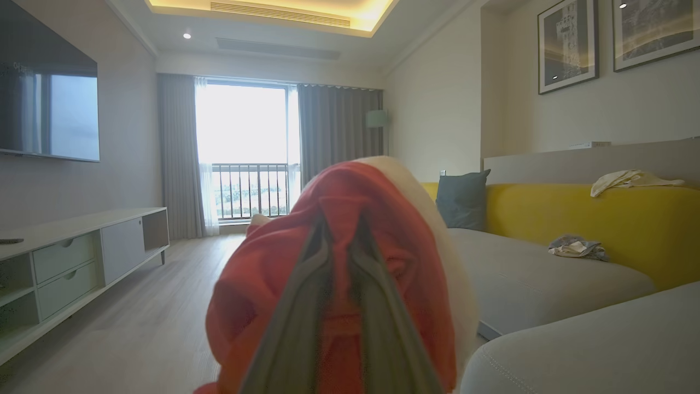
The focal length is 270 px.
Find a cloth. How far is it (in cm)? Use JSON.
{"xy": [570, 245], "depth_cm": 108.9}
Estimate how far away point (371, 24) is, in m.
2.830
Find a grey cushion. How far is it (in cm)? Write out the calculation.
Pixel: (460, 201)
Edges: (437, 195), (486, 200)
Size in the image = sqrt((486 - 437)**2 + (200 - 195)**2) = 49 px
Real size ~ 36.1 cm
Depth = focal length * real size / size in the image = 270 * 36.1 / 49 = 198.9 cm
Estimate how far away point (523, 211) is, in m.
1.472
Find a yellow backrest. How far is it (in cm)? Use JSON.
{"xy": [642, 219], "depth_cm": 98.0}
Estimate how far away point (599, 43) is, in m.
1.475
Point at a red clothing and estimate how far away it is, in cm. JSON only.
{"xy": [351, 190], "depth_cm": 9.8}
